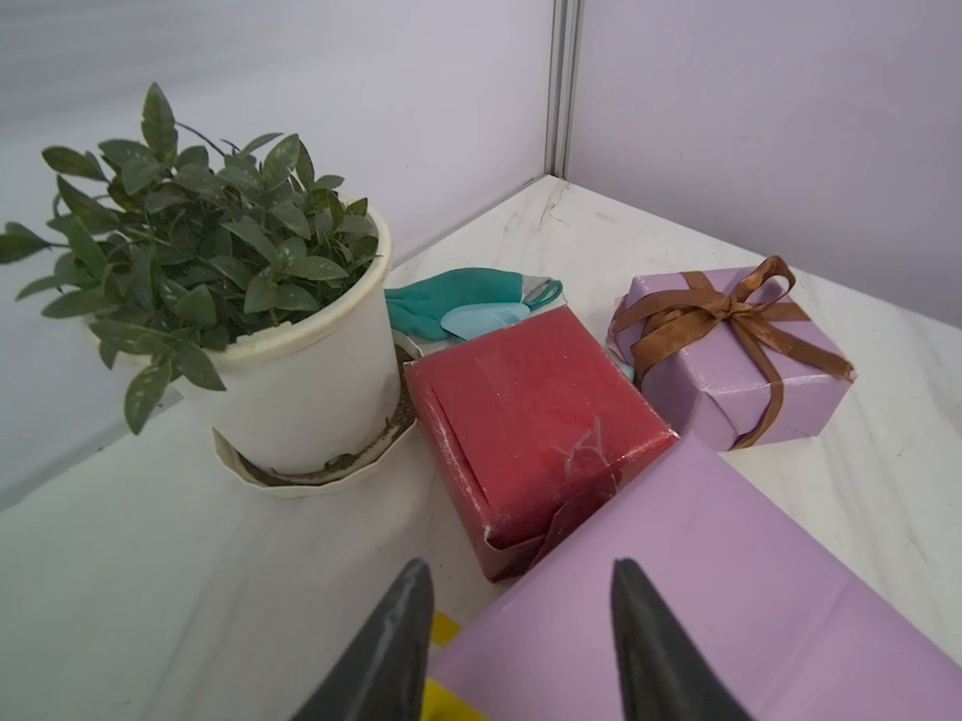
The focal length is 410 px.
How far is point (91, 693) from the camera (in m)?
0.223
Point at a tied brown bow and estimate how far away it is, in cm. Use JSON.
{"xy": [685, 313], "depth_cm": 32.3}
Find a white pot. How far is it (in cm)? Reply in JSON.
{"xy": [307, 402], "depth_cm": 25.4}
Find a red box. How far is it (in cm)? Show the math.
Location: (543, 427)
Edge pixels: (445, 477), (638, 392)
Size in pixels = sqrt((638 - 445)^2 + (477 - 392)^2) = 211 px
Real size: about 13.5 cm
Distance from the camera = focal length * real size / size in pixels = 410 * 13.5 / 211 = 26.2 cm
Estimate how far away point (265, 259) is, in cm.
20.4
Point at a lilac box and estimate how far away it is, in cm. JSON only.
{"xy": [807, 646], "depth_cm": 13.1}
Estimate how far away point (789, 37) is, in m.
0.466
